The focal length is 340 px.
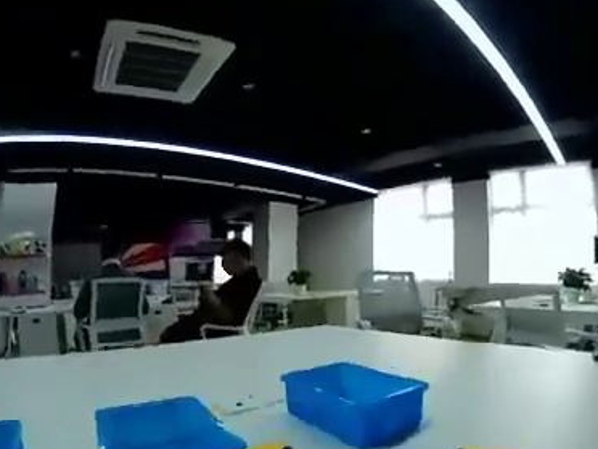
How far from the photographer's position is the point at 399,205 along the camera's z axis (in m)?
5.584

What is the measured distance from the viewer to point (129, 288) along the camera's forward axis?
7.725ft

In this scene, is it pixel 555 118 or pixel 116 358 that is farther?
pixel 555 118

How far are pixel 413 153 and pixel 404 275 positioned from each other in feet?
8.353

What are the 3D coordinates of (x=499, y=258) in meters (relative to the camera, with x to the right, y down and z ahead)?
(2.857, 0.392, 4.244)

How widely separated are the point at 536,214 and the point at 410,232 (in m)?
2.081

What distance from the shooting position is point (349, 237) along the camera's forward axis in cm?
596.1

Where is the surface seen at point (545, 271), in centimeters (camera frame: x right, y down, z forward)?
(332.0, 49.1, 367.9)

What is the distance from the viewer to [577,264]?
334.0 centimetres

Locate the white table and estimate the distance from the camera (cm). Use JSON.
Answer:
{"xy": [581, 441], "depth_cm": 21.3}

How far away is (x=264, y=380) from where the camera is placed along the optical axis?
1.873 ft

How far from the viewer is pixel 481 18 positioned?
1813 mm

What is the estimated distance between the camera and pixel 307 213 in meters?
6.665

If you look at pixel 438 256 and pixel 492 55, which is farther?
pixel 438 256

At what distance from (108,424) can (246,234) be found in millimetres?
6273

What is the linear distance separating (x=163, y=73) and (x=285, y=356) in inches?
94.14

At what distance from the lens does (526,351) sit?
25.63 inches
